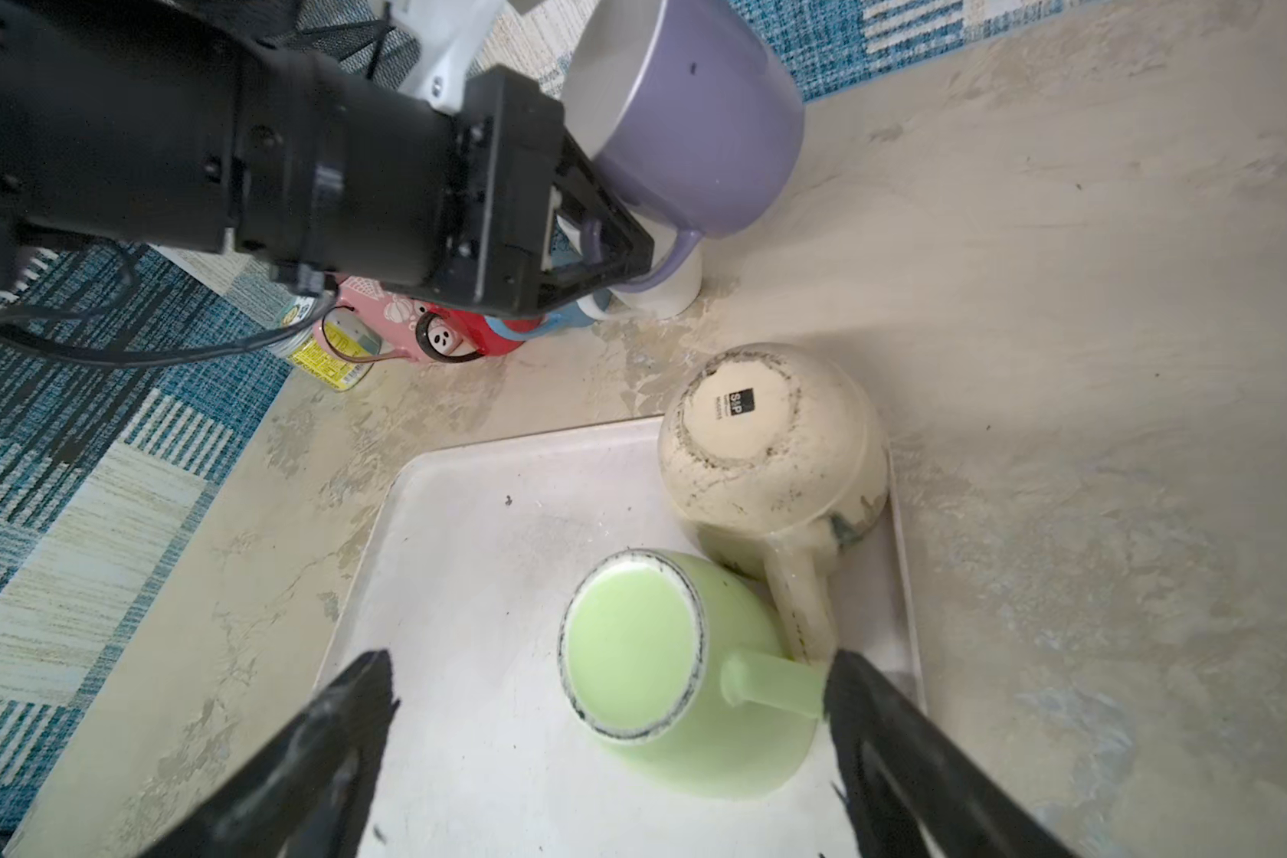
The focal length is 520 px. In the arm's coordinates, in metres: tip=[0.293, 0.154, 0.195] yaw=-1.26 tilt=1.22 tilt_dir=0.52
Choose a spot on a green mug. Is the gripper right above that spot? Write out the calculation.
Green mug: at (682, 682)
Where the gripper would land: (783, 764)
Gap right in the image: about -0.015 m
Gap up in the image: about 0.016 m
Image right, in the arm's axes = (cos(yaw), sin(yaw)) = (cos(-1.26), sin(-1.26)) = (0.306, -0.952)
Image up, in the arm's axes = (-sin(yaw), cos(yaw)) = (0.952, 0.306)
Move = gap right * image right + gap up * image up = -0.015 * (0.306, -0.952) + 0.016 * (0.952, 0.306) = (0.011, 0.019) m
Goal = tip + move = (0.293, 0.154) + (0.011, 0.019) = (0.304, 0.173) m
Length of the move = sqrt(0.011^2 + 0.019^2) = 0.022 m
Lined up (within 0.02 m)? 0.022 >= 0.02, so no
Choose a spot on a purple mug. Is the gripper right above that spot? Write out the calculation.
Purple mug: at (682, 101)
Where the gripper would land: (783, 764)
Gap right in the image: about 0.036 m, ignoring height (the point only appears left of the landing spot because of the viewpoint)
Gap up in the image: about 0.180 m
Image right, in the arm's axes = (cos(yaw), sin(yaw)) = (cos(-1.26), sin(-1.26)) = (0.306, -0.952)
Image up, in the arm's axes = (-sin(yaw), cos(yaw)) = (0.952, 0.306)
Move = gap right * image right + gap up * image up = 0.036 * (0.306, -0.952) + 0.180 * (0.952, 0.306) = (0.182, 0.021) m
Goal = tip + move = (0.293, 0.154) + (0.182, 0.021) = (0.475, 0.175) m
Length of the move = sqrt(0.182^2 + 0.021^2) = 0.183 m
Lined up (within 0.02 m)? 0.183 >= 0.02, so no
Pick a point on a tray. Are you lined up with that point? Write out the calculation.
Tray: at (503, 516)
Where the gripper would land: (783, 764)
Gap right in the image: about -0.182 m
Gap up in the image: about 0.154 m
Image right, in the arm's axes = (cos(yaw), sin(yaw)) = (cos(-1.26), sin(-1.26)) = (0.306, -0.952)
Image up, in the arm's axes = (-sin(yaw), cos(yaw)) = (0.952, 0.306)
Move = gap right * image right + gap up * image up = -0.182 * (0.306, -0.952) + 0.154 * (0.952, 0.306) = (0.091, 0.220) m
Goal = tip + move = (0.293, 0.154) + (0.091, 0.220) = (0.384, 0.374) m
Length of the move = sqrt(0.091^2 + 0.220^2) = 0.238 m
Lined up (within 0.02 m)? 0.238 >= 0.02, so no
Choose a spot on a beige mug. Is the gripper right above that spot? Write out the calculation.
Beige mug: at (774, 452)
Where the gripper would land: (783, 764)
Gap right in the image: about 0.026 m
Gap up in the image: about 0.088 m
Image right, in the arm's axes = (cos(yaw), sin(yaw)) = (cos(-1.26), sin(-1.26)) = (0.306, -0.952)
Image up, in the arm's axes = (-sin(yaw), cos(yaw)) = (0.952, 0.306)
Move = gap right * image right + gap up * image up = 0.026 * (0.306, -0.952) + 0.088 * (0.952, 0.306) = (0.092, 0.002) m
Goal = tip + move = (0.293, 0.154) + (0.092, 0.002) = (0.385, 0.156) m
Length of the move = sqrt(0.092^2 + 0.002^2) = 0.092 m
Lined up (within 0.02 m)? 0.092 >= 0.02, so no
